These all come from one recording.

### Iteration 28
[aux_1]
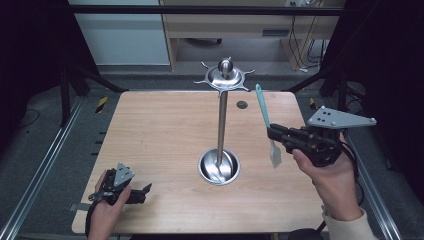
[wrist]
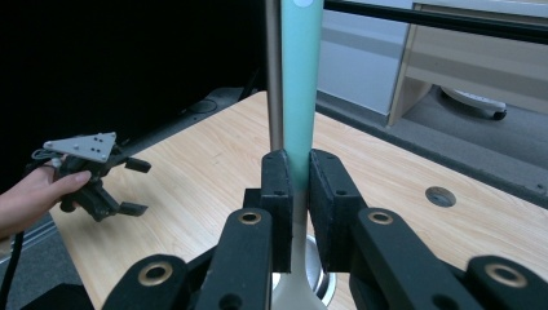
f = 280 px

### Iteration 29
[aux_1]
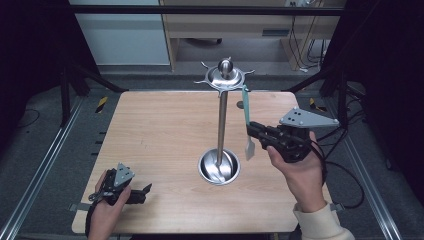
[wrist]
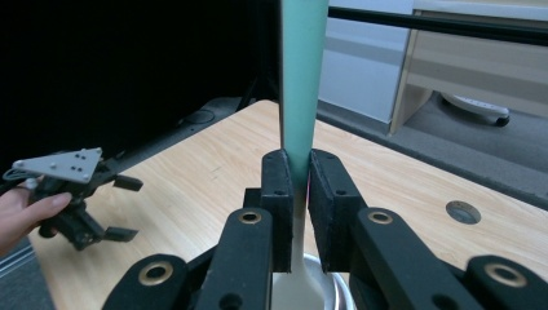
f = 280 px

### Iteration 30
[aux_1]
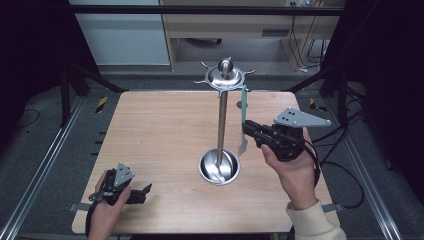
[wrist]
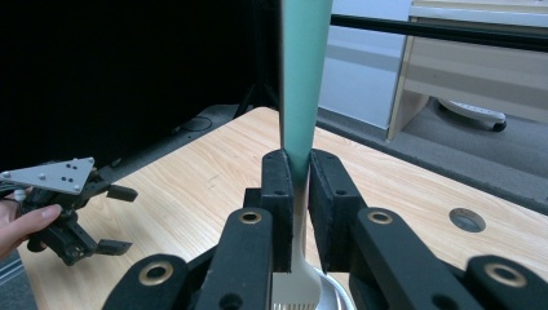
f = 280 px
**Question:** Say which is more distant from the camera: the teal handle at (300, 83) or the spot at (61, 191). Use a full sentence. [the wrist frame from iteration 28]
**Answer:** Of the teal handle at (300, 83) and the spot at (61, 191), the more remote from the camera is the spot at (61, 191).

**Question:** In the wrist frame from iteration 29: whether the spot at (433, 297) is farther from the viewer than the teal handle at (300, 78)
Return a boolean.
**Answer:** False

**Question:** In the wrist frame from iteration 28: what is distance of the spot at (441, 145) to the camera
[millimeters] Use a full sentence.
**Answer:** Relative to the camera, the spot at (441, 145) sits at a depth of 1535 mm.

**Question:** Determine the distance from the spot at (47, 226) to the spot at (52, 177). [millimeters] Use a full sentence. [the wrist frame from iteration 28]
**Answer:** As the crow flies, the spot at (47, 226) to the spot at (52, 177) is 1350 mm.

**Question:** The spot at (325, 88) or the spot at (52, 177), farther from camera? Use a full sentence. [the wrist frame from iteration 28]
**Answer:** Between the spot at (52, 177) and the spot at (325, 88), the one that lies farther from the camera is the spot at (325, 88).

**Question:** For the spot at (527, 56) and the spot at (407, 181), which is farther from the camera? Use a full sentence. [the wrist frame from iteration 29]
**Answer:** Of the spot at (527, 56) and the spot at (407, 181), the more remote from the camera is the spot at (527, 56).

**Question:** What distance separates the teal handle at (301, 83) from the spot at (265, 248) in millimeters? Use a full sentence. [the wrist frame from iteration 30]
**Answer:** The actual distance between the teal handle at (301, 83) and the spot at (265, 248) is close to 49 mm.

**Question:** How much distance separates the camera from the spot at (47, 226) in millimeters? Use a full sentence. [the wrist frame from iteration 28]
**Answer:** The estimated depth of the spot at (47, 226) from the camera is 1414 mm.

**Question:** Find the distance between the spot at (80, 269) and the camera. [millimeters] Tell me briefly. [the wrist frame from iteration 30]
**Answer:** The spot at (80, 269) is at a depth of 411 mm.

